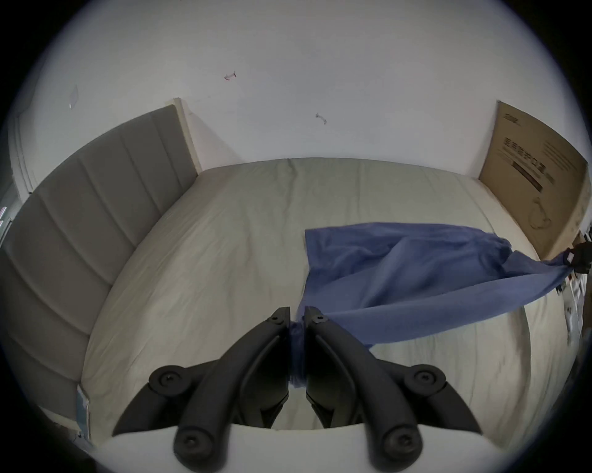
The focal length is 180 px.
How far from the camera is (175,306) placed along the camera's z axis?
0.853ft

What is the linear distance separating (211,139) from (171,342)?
774 mm

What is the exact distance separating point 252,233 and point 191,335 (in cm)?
23.9

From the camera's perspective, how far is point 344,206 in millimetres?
424

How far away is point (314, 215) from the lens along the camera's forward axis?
40.5 cm

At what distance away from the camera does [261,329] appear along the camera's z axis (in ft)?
0.269

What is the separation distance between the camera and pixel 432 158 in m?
0.598

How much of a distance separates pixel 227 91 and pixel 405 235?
0.777m

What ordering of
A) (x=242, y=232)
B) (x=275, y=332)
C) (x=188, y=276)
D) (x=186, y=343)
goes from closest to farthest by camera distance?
(x=275, y=332)
(x=186, y=343)
(x=188, y=276)
(x=242, y=232)

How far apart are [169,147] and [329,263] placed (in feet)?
2.295

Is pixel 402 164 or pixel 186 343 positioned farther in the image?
pixel 402 164

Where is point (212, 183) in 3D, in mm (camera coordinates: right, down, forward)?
(-315, -202, 596)

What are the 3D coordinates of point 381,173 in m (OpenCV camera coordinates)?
(0.302, -0.226, 0.549)

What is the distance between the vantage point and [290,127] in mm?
608

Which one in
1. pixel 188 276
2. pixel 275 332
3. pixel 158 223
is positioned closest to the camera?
pixel 275 332

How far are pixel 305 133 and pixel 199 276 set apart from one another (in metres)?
0.627

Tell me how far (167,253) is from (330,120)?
701mm

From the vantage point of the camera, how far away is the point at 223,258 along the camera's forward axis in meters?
0.336

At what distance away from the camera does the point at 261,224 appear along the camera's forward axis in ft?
1.299

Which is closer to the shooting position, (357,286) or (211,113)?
(357,286)

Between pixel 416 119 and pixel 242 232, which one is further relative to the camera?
pixel 416 119

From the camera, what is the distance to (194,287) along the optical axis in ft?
0.948

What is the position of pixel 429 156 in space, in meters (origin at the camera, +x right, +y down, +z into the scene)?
(0.615, -0.370, 0.597)
